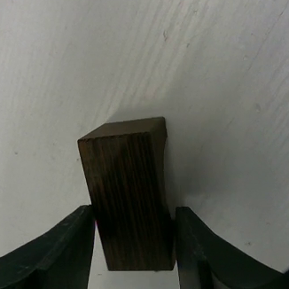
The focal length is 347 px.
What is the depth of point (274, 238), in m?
0.16
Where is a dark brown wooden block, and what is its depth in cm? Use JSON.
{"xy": [125, 189], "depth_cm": 13.6}
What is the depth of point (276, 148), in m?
0.15
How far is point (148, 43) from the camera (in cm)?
14.9
